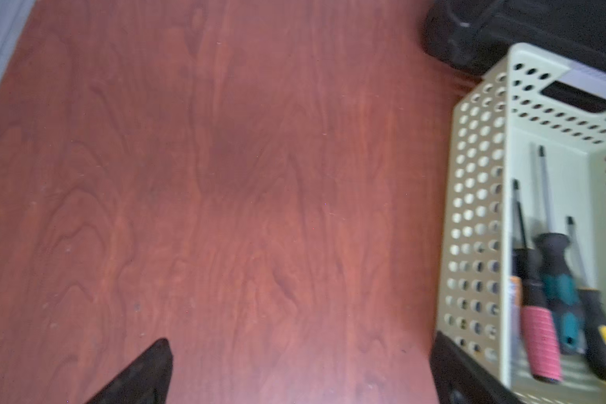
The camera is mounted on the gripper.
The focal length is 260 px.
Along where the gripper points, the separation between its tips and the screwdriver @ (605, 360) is 3.9 in.
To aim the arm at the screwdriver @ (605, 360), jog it 11.8 in to the right and 6.5 in down.
